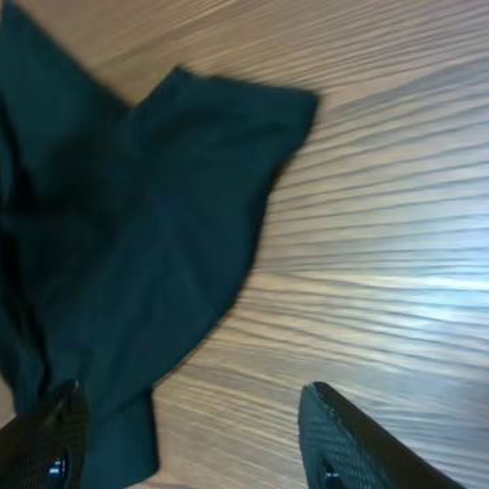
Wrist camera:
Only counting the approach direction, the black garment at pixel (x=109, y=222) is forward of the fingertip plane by 315 millimeters.
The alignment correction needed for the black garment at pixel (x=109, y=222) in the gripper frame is 80 millimeters to the left and 84 millimeters down.
